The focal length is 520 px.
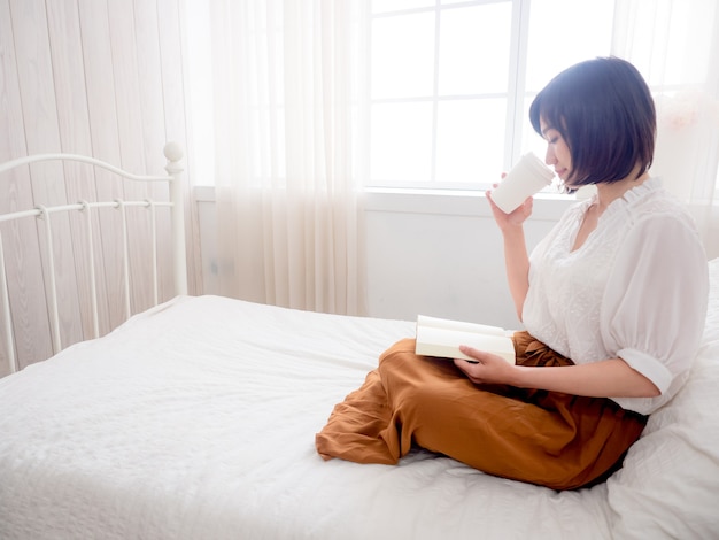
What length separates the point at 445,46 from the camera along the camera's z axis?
6.89 feet

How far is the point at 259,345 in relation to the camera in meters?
1.37

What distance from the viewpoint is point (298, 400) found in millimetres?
1072

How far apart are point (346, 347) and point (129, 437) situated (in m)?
0.59

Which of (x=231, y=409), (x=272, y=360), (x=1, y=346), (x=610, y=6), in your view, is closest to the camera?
(x=231, y=409)

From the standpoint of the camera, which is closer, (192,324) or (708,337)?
(708,337)

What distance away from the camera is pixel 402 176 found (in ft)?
7.38

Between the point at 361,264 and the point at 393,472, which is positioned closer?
the point at 393,472

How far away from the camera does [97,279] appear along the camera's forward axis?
72.8 inches

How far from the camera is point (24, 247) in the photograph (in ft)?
5.21

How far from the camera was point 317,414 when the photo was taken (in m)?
1.01

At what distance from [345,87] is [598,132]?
1.36 m

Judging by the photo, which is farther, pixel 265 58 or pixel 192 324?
pixel 265 58

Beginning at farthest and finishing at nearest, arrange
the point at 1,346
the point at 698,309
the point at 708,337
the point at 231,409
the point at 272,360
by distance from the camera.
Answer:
the point at 1,346 → the point at 272,360 → the point at 231,409 → the point at 708,337 → the point at 698,309

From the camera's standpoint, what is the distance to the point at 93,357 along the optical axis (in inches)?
48.8

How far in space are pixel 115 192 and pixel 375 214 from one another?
98 centimetres

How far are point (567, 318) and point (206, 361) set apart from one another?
85cm

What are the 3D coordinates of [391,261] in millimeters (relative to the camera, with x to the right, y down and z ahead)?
(127, -35, 2070)

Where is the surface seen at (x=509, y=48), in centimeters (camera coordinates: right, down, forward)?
(58, -85, 199)

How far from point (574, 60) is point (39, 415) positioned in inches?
78.5

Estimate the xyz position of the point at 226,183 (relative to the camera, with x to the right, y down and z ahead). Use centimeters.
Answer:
(-58, -38, 224)

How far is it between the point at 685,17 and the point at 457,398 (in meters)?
1.46

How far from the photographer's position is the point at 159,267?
2162 mm
